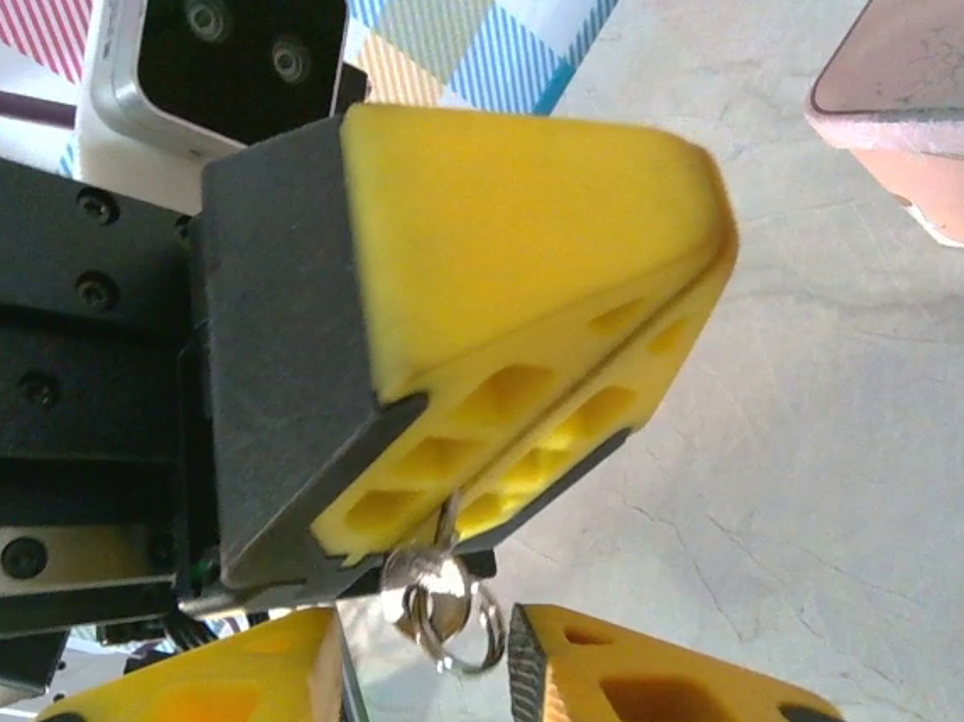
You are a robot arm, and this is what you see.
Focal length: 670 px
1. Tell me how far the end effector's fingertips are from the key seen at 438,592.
The fingertips are 0.8 cm from the key seen at 438,592.
